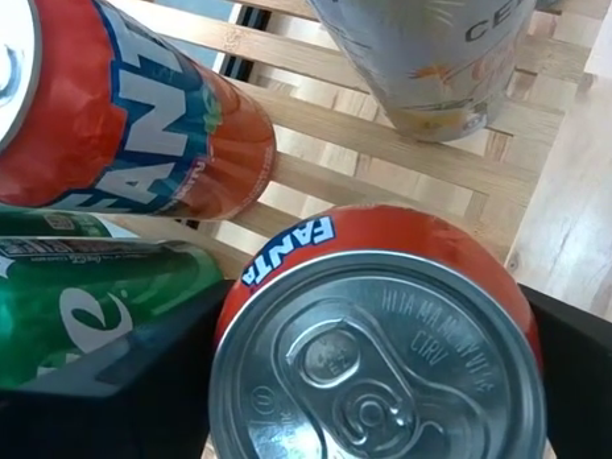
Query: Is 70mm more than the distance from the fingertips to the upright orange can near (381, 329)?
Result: yes
